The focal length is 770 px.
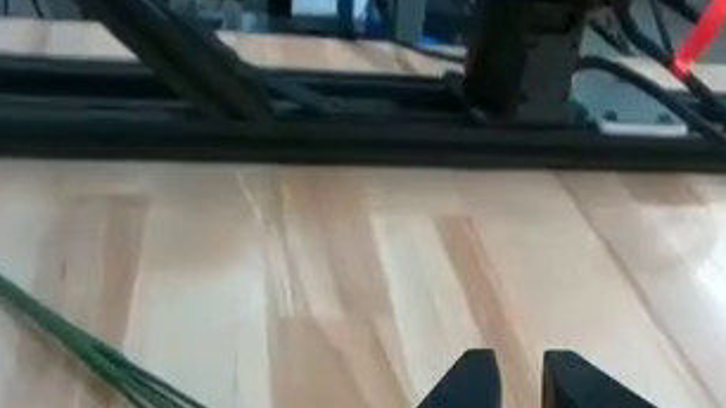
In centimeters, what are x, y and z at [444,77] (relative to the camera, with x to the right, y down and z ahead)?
(4.4, -6.6, 40.8)

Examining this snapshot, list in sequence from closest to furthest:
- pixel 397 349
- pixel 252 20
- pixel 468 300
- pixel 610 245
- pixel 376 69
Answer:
pixel 397 349 → pixel 468 300 → pixel 610 245 → pixel 376 69 → pixel 252 20

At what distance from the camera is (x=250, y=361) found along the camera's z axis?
24.3cm

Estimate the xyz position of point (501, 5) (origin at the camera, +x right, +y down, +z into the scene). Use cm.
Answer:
(6.5, -9.1, 35.7)

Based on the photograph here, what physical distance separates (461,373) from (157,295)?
0.194 m

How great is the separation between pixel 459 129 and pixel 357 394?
0.568 feet

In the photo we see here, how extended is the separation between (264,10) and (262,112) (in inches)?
95.87

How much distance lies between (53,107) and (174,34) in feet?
0.214

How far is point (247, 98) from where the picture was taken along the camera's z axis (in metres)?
0.351

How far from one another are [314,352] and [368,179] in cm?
12.5

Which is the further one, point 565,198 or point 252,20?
point 252,20

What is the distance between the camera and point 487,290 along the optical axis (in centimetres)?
28.5

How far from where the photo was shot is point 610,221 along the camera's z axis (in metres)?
0.339

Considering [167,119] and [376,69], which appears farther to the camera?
[376,69]

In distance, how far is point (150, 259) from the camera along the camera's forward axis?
288mm

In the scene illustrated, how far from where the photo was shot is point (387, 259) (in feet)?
0.981

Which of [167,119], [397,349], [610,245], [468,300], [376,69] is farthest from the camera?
[376,69]

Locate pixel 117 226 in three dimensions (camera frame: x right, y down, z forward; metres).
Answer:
(-0.092, 0.009, 0.308)

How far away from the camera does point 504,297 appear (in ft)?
0.927

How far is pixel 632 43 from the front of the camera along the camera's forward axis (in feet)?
1.242

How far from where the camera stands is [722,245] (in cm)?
32.9

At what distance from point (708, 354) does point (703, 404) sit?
0.029m

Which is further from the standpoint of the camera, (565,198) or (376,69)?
(376,69)
